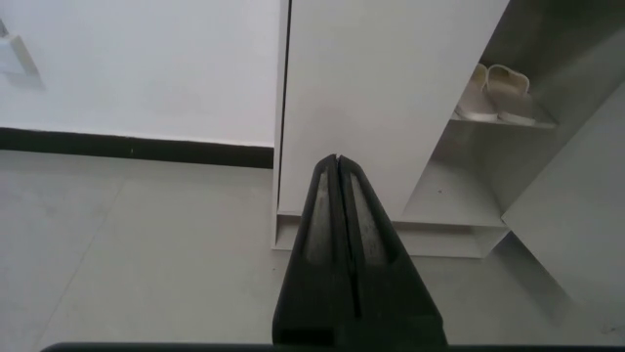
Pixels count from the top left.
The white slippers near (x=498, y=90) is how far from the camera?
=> 0.584 meters.
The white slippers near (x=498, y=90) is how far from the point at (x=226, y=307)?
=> 0.648 meters.
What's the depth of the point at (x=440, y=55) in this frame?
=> 0.384 meters.
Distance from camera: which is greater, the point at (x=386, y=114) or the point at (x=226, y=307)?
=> The point at (x=226, y=307).
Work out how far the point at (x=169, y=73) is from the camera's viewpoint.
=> 0.679 meters.
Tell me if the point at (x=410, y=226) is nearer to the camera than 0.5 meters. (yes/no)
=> No.
